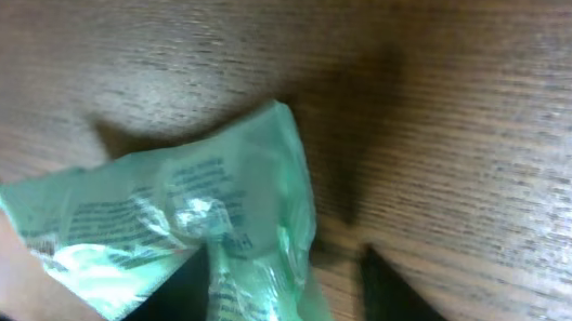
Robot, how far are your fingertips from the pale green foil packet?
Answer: roughly 5.1 centimetres
